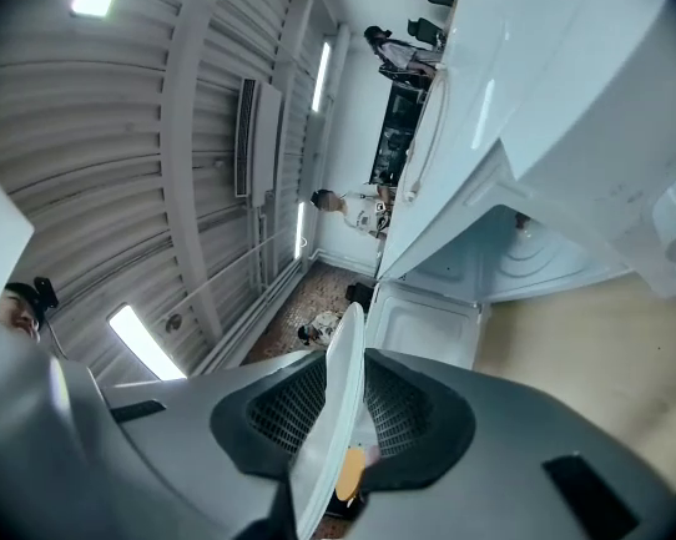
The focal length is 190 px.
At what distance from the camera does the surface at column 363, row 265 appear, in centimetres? Maybe 507.4 centimetres.
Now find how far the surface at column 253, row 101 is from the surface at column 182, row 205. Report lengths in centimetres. 141.2 centimetres or so.
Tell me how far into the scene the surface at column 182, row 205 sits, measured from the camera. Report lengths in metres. Estimated at 1.427 metres.
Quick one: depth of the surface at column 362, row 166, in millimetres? About 3802 millimetres.
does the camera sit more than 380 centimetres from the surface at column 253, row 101 No
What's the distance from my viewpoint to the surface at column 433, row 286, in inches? I'd say 14.2 inches.
